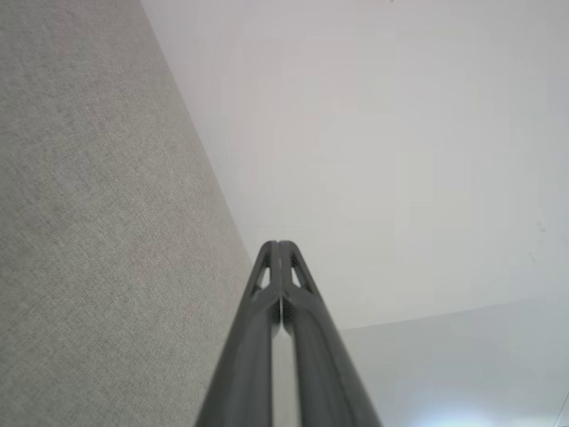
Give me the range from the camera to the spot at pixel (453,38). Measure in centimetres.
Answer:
It's roughly 43.6 cm from the lens.
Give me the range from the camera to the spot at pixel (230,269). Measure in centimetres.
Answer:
It's roughly 39.2 cm from the lens.
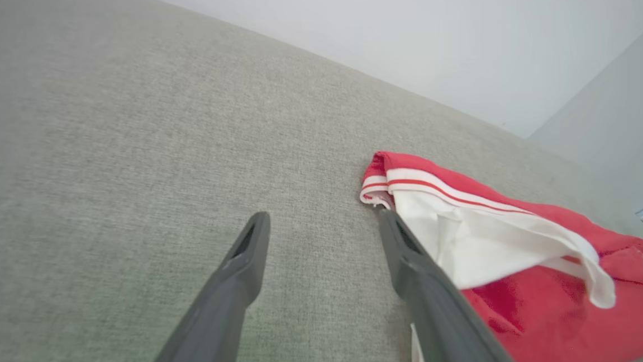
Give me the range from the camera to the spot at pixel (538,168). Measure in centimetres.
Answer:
It's roughly 36.6 cm from the lens.
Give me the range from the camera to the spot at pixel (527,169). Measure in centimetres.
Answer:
It's roughly 34.7 cm from the lens.
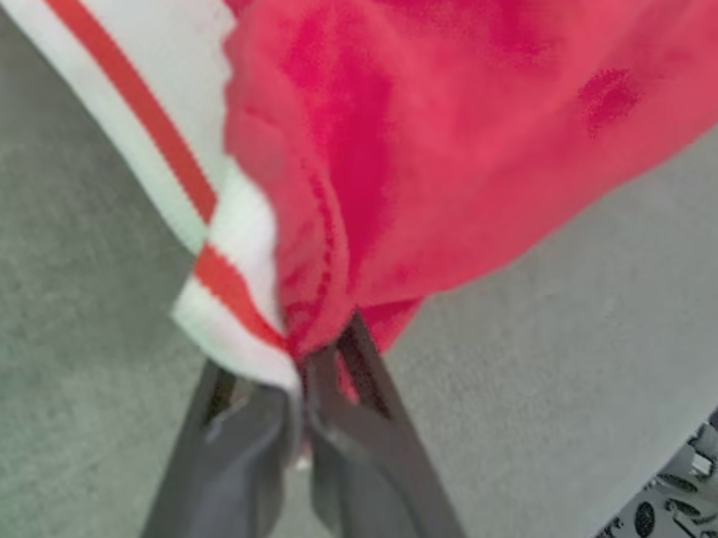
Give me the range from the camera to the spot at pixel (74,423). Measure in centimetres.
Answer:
It's roughly 13.1 cm from the lens.
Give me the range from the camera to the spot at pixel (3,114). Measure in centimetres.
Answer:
It's roughly 11.4 cm from the lens.
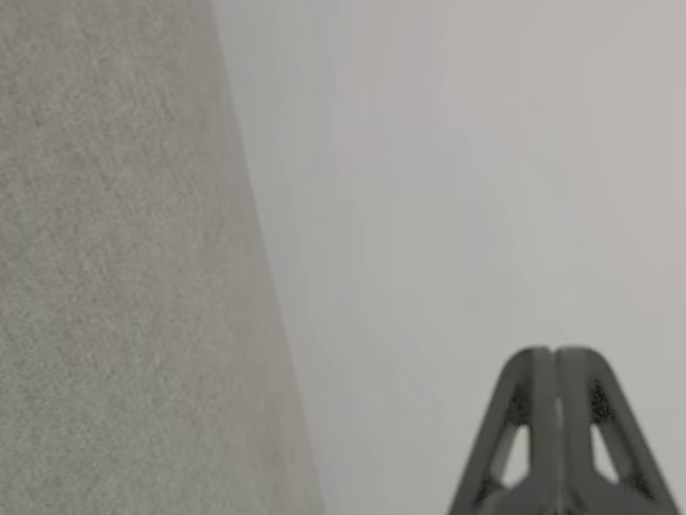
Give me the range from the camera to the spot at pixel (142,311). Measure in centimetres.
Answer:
It's roughly 31.5 cm from the lens.
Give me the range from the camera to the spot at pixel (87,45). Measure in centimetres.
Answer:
It's roughly 29.1 cm from the lens.
